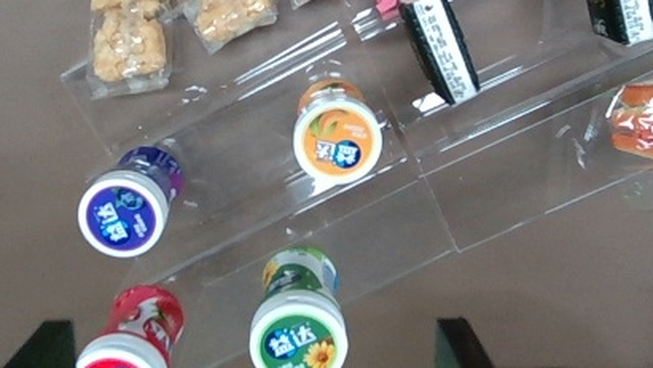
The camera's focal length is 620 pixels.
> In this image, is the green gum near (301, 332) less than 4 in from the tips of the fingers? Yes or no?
No
